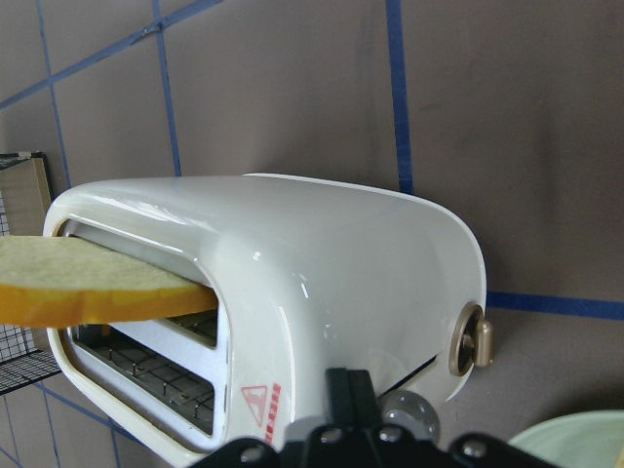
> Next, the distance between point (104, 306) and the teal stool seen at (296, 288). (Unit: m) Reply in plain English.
I can't find the teal stool in this picture.
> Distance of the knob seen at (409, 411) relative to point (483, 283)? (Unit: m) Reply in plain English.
Just about 0.123 meters.
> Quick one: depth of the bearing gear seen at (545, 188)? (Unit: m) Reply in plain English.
I can't spot any bearing gear.
